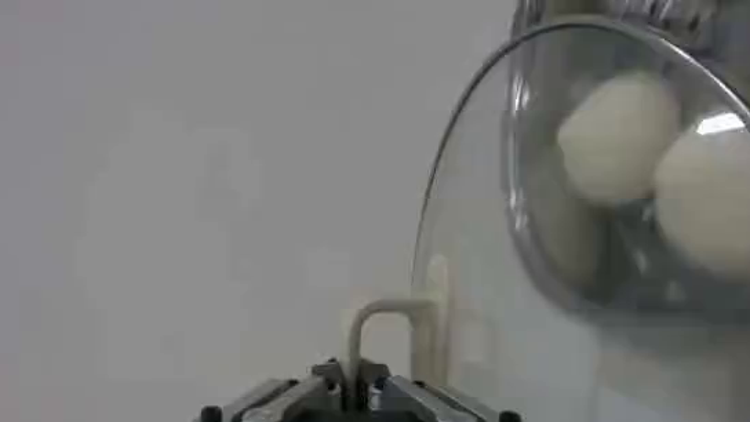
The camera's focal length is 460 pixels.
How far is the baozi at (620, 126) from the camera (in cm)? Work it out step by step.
Physical span ≈ 7.5 cm
Edges: (586, 199), (645, 73)
Apparent span = √((645 − 586)² + (199 − 73)²) = 139 px
Distance from the camera = focal length × physical span / apparent span = 460 × 7.5 / 139 = 24.8 cm
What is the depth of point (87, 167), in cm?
52.5
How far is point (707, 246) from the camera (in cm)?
17.4
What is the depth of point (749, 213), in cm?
16.2
